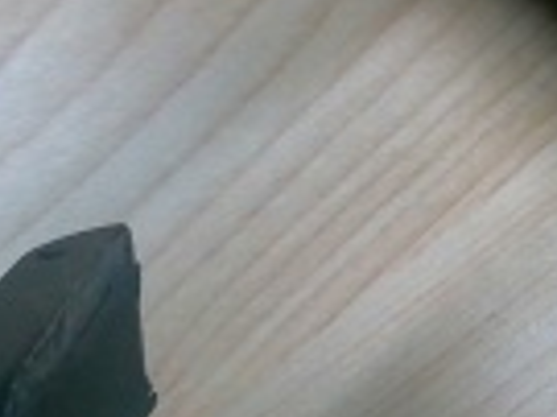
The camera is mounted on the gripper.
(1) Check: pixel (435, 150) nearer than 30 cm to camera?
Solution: yes
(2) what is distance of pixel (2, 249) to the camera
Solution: 13.7 cm
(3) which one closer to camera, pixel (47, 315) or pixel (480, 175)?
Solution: pixel (47, 315)
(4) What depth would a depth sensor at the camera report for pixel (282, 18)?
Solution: 15.1 cm
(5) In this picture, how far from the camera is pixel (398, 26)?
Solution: 15.2 cm
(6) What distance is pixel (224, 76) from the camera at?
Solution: 14.7 cm
